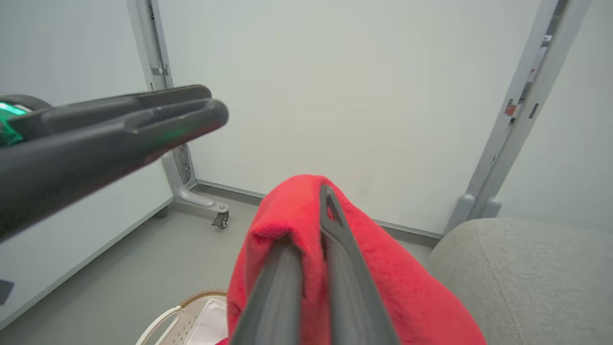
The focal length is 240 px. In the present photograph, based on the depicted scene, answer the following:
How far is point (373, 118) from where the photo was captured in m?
0.641

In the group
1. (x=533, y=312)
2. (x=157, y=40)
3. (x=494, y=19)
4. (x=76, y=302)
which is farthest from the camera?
(x=157, y=40)

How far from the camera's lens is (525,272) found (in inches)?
11.70

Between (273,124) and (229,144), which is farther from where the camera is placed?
(229,144)

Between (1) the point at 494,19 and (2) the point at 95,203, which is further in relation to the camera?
(2) the point at 95,203

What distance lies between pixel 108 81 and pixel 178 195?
16.13 inches

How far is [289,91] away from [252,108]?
0.459 ft

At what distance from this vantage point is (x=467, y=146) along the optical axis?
23.68 inches

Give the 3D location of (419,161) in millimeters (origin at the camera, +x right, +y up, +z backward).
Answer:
(321, 28, -655)

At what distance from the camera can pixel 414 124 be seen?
0.617m

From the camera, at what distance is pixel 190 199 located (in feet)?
2.709

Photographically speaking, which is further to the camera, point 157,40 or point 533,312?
point 157,40

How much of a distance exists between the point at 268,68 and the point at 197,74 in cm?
25.3

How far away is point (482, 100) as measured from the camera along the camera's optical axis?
547 mm

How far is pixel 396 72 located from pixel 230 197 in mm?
770

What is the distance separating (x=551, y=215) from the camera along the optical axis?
610 mm

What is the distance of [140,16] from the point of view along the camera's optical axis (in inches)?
24.67

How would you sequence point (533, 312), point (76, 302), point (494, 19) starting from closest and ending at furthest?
point (533, 312) < point (494, 19) < point (76, 302)

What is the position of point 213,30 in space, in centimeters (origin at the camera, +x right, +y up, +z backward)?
(-26.0, 40.3, -65.8)

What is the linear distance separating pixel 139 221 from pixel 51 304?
0.927ft

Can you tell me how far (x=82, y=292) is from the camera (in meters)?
0.601

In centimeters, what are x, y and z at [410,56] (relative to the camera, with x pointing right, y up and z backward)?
(25.1, 27.4, -55.1)

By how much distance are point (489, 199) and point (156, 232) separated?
1052mm
